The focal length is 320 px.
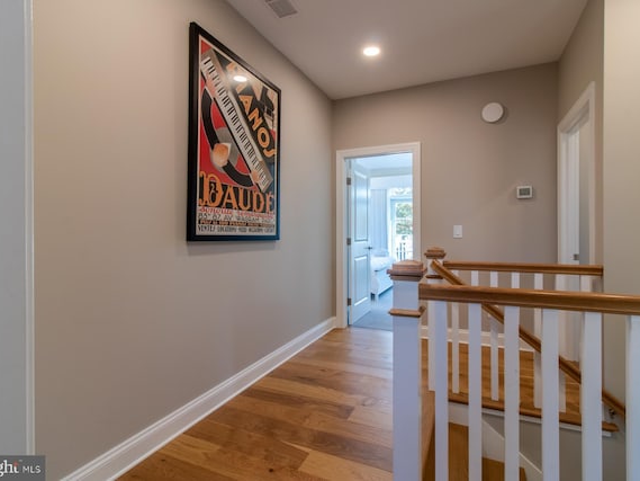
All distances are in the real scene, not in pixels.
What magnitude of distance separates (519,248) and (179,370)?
299 centimetres

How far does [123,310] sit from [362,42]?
2.56m

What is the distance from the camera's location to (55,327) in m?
1.30

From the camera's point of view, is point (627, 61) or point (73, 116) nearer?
point (73, 116)

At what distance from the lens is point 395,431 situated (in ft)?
3.88

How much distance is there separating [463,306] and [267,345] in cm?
195

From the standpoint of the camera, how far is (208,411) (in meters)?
2.01

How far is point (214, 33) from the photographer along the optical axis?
2.04m

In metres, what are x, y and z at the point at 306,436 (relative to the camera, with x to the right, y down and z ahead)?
(-0.07, 1.08, 1.77)

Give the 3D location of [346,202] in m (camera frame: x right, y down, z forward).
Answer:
(0.33, -0.46, 3.83)

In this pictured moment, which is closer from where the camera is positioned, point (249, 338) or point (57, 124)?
point (57, 124)

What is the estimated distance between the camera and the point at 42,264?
125 centimetres

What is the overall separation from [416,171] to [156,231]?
2605 mm

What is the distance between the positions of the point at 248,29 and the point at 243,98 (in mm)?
570

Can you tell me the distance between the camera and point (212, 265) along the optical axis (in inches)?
81.3

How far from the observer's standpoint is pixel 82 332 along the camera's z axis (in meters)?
1.39

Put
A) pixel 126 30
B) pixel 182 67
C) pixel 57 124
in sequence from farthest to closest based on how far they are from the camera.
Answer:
pixel 182 67, pixel 126 30, pixel 57 124

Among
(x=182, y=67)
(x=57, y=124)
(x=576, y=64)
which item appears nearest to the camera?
(x=57, y=124)

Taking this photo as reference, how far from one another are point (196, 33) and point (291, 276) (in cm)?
193

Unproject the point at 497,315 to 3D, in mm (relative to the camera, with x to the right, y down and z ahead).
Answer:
(994, 421, 1759)

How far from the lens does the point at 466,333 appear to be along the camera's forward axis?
3.15 meters

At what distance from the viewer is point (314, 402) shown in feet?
6.95

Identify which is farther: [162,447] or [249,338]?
[249,338]
